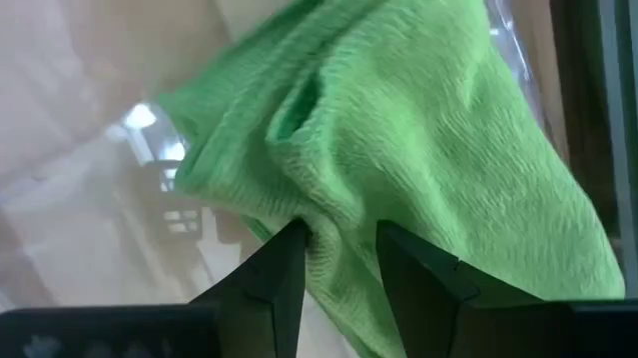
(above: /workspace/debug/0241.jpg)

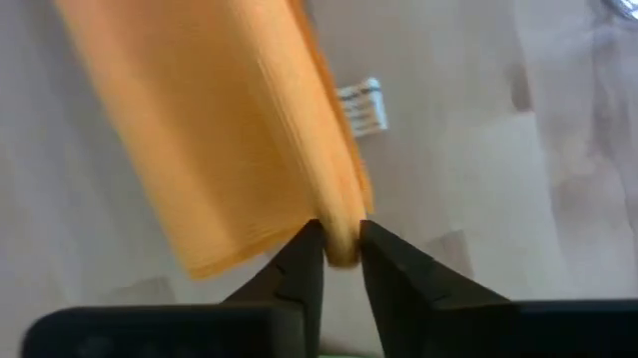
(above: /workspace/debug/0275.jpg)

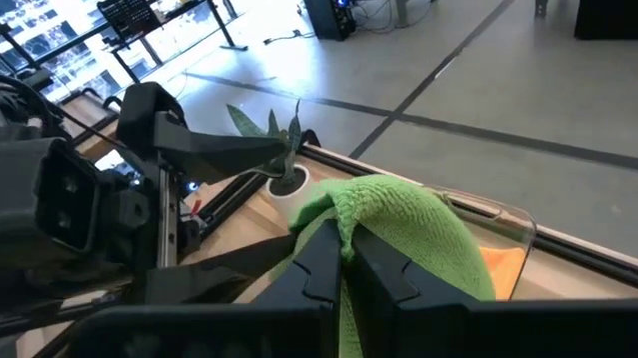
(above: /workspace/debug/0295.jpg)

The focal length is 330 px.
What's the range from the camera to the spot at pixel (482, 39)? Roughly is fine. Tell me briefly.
Around 267 cm.
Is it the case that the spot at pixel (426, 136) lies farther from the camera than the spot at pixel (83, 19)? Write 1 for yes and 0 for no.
0
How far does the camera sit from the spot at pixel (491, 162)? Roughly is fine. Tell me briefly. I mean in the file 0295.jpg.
Around 175 cm.
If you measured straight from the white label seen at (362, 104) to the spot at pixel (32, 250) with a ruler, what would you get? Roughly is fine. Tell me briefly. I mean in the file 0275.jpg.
About 16 cm apart.
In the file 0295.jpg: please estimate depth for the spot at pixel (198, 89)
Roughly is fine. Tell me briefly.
It's 415 cm away.
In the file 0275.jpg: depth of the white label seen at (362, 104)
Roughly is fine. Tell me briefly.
15 cm, roughly.
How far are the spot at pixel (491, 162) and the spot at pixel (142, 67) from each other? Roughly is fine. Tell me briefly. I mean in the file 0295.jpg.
Straight line: 415 cm.
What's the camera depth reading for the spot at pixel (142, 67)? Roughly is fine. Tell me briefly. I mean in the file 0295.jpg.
The spot at pixel (142, 67) sits about 408 cm away.
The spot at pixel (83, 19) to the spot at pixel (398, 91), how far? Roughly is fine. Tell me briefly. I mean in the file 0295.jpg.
That's roughly 346 cm.
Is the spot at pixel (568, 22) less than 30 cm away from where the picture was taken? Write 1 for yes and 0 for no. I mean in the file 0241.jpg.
1
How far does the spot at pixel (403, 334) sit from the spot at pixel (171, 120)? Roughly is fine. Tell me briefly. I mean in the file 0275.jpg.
Around 11 cm.
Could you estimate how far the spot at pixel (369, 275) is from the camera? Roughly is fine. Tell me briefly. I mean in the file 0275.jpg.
It's roughly 9 cm from the lens.
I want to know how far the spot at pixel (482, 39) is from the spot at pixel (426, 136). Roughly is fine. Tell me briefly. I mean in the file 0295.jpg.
I'd say 126 cm.
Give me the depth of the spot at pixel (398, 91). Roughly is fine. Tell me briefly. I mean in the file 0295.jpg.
Roughly 254 cm.
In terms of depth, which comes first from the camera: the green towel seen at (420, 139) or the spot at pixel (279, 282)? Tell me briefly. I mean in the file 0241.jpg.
The spot at pixel (279, 282) is nearer the lens.
